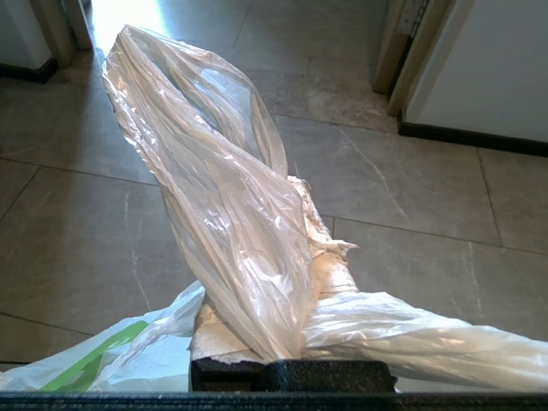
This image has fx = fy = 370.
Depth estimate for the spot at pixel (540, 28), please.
Around 91.3 centimeters.
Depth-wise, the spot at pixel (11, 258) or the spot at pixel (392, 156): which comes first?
The spot at pixel (11, 258).
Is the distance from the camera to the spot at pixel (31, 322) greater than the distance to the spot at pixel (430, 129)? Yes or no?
No.
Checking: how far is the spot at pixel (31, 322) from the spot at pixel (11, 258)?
Around 17.8 centimeters.
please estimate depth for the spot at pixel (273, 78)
Around 132.5 centimeters.
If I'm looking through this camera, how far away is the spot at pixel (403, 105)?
Around 119.5 centimeters.
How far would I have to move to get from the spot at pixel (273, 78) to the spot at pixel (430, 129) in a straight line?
Around 54.8 centimeters.
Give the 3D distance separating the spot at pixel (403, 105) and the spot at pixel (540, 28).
Around 36.8 centimeters.
